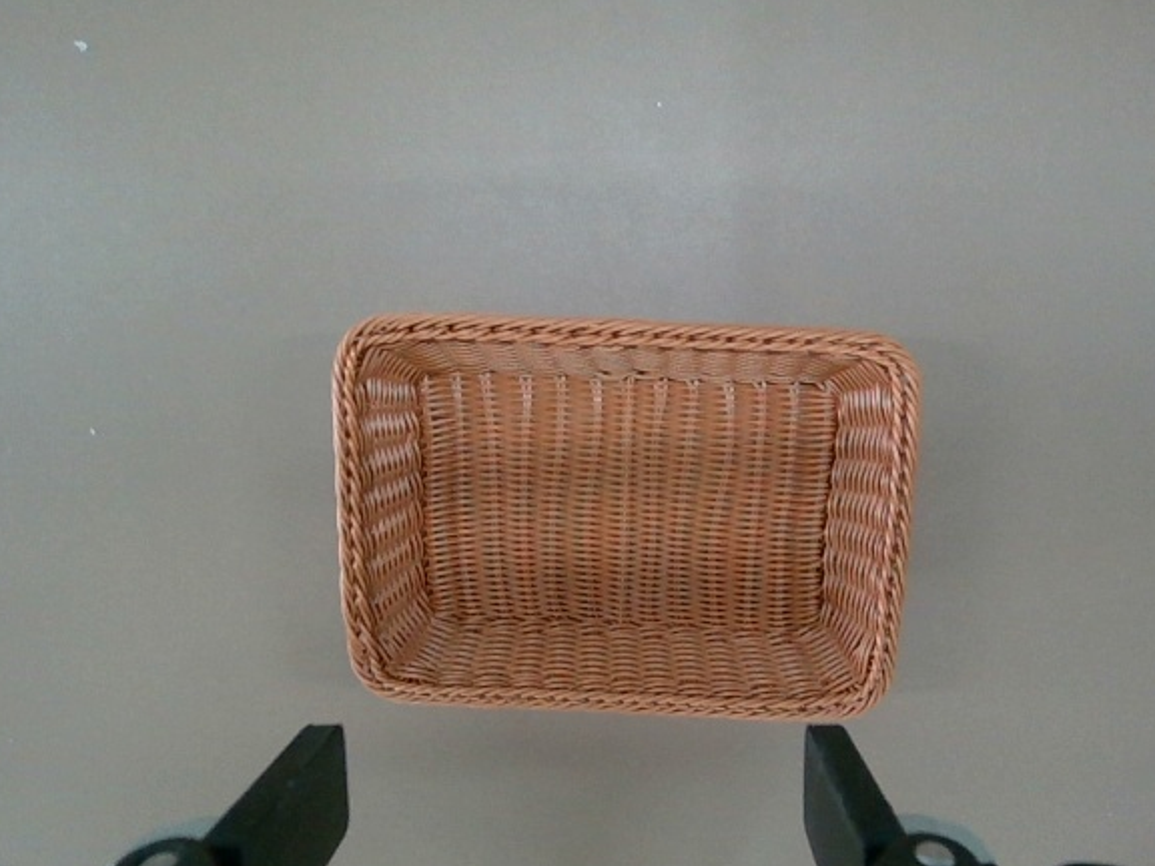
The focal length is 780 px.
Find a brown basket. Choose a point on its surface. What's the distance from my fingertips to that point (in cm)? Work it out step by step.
Where the fingertips would meet: pixel (577, 741), depth ≈ 16.4 cm
Brown basket: pixel (640, 518), depth ≈ 52.7 cm
Forward = object depth - fingertip depth = 52.7 - 16.4 = 36.3 cm
Right of the fingertips ≈ 2.0 cm
Down from the fingertips ≈ -1.5 cm
Straight-line distance = √(forward² + right² + down²) = √(36.3² + 2.0² + (-1.5)²) = 36.4 cm
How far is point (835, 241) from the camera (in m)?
0.497
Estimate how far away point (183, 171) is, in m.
0.496
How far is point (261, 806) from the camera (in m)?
0.119
